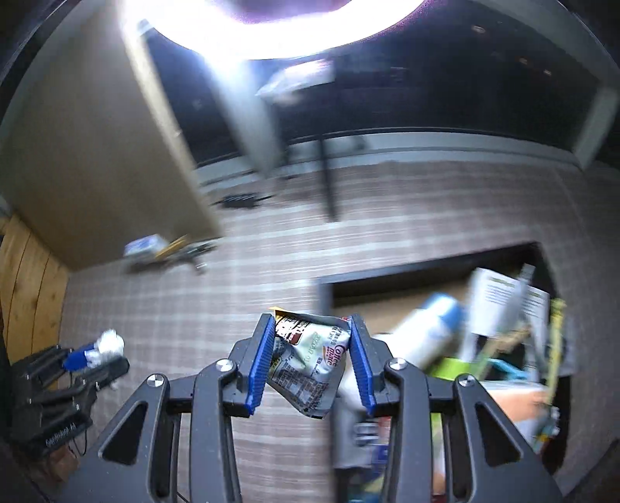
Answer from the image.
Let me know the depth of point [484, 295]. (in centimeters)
20.5 centimeters
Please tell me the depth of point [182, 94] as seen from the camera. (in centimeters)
26.4 centimeters
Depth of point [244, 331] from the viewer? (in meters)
0.269 meters
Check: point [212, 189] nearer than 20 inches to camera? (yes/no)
Yes
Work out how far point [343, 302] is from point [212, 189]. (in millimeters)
309 millimeters
